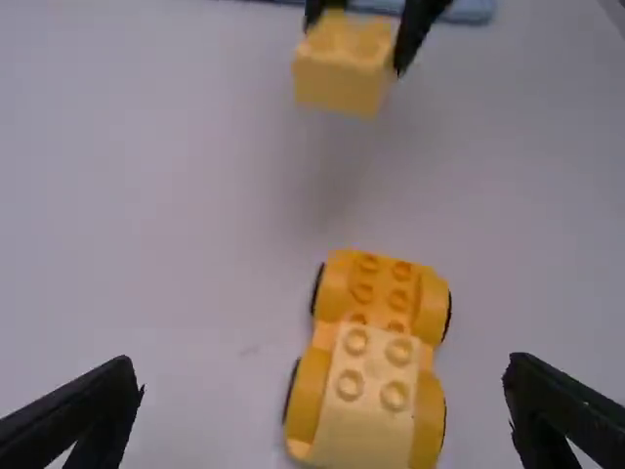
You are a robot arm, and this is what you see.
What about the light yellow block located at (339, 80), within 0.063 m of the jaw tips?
no
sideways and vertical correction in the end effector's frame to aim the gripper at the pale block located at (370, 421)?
right by 16 mm and down by 38 mm
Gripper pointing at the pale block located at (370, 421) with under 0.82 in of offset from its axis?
no
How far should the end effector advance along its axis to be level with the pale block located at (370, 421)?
about 17 mm
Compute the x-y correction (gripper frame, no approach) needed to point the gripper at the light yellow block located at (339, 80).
right by 6 mm and up by 64 mm
